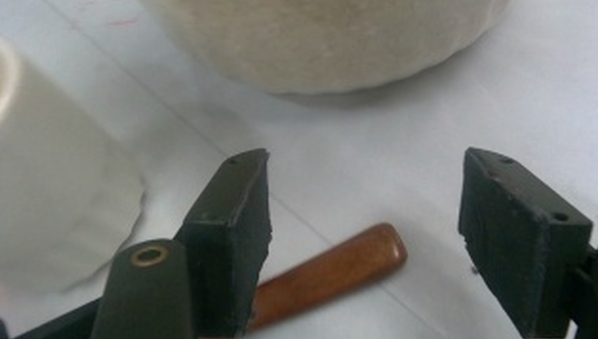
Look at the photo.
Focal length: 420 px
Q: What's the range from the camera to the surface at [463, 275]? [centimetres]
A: About 12.6cm
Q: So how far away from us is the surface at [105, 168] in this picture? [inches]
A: About 5.7in
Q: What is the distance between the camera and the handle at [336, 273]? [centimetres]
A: About 13.1cm
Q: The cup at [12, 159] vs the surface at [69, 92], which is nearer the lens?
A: The cup at [12, 159]
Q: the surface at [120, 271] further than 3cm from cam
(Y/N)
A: Y
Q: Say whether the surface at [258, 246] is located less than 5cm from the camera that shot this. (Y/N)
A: N
